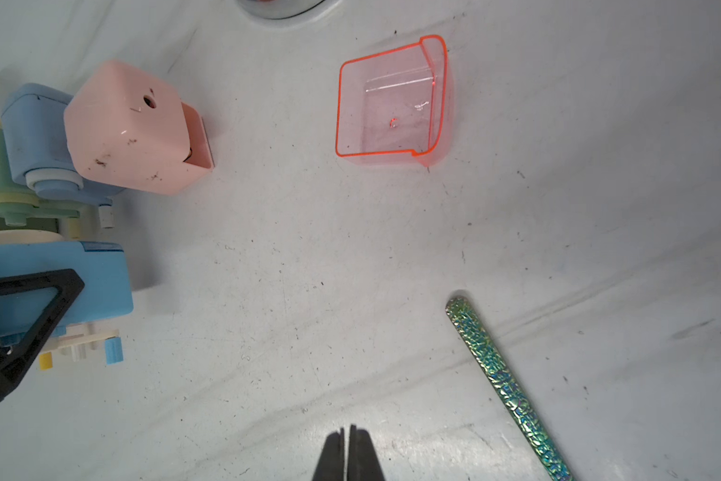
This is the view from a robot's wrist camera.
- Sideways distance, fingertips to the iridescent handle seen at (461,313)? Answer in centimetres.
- 6.5 cm right
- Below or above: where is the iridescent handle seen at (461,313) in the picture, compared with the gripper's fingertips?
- above
